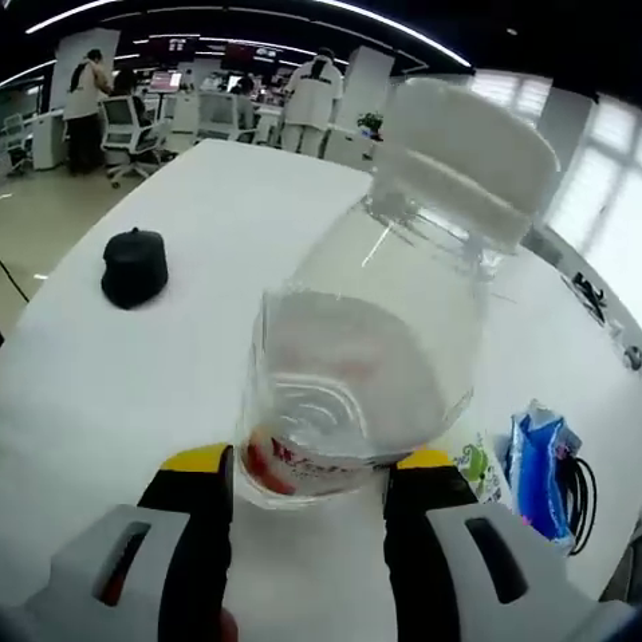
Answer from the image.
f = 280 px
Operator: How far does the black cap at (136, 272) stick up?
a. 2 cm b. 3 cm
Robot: b. 3 cm
